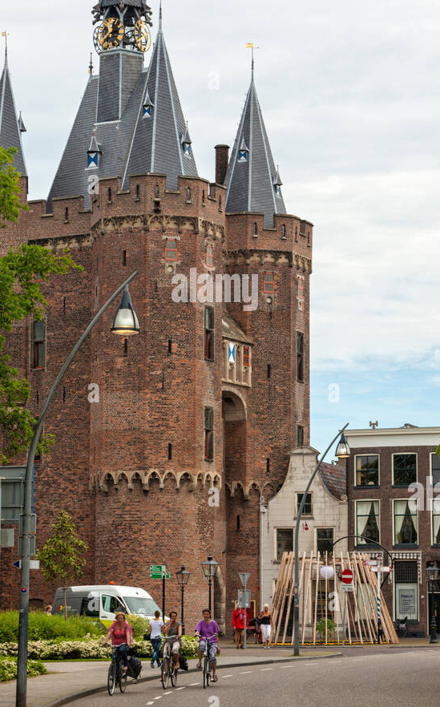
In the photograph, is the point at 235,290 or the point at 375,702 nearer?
the point at 375,702

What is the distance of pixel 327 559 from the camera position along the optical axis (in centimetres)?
6178

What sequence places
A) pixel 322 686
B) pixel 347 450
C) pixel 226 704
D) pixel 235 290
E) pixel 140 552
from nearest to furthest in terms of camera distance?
pixel 226 704, pixel 322 686, pixel 347 450, pixel 140 552, pixel 235 290

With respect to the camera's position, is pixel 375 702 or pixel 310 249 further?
pixel 310 249

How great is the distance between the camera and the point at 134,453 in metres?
60.8

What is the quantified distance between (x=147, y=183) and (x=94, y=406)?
1071 cm

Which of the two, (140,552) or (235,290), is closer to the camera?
(140,552)

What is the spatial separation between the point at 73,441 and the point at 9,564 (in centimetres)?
666

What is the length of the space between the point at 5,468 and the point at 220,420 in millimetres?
35717

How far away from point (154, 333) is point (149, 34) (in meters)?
20.0

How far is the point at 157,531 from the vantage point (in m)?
60.5

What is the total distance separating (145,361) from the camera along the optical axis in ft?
201

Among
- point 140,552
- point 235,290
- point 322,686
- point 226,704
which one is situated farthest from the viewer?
point 235,290

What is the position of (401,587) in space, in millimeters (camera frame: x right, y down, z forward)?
(9254, 11934, 69346)

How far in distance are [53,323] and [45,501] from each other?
8.89 metres

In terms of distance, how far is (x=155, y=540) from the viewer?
198ft

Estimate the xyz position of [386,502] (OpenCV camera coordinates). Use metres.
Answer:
(8.63, 7.69, 70.14)

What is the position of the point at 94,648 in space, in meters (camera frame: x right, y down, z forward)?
(-3.78, 8.85, 40.79)

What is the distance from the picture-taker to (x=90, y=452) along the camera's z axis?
209 feet

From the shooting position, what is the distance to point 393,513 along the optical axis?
69835 millimetres

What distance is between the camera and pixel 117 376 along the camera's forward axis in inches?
2430

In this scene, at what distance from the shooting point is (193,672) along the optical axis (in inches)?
1365

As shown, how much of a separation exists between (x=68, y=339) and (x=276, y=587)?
1600 centimetres
